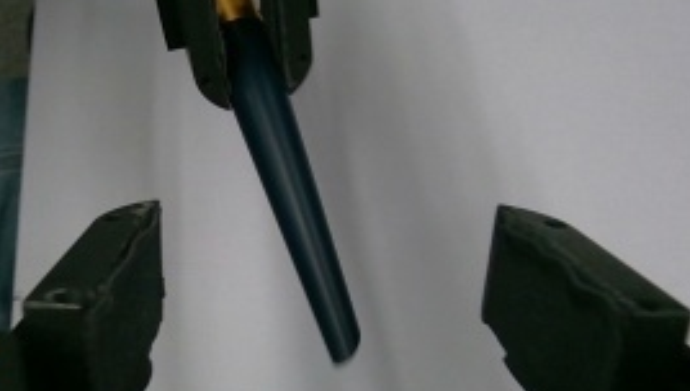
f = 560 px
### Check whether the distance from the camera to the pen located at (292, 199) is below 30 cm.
Yes

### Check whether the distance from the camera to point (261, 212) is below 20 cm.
No

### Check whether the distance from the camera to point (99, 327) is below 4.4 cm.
No

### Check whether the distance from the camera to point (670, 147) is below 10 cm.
No

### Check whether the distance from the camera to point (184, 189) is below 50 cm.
Yes

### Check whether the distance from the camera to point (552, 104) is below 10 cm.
No

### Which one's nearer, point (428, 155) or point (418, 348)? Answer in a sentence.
Point (418, 348) is closer to the camera.

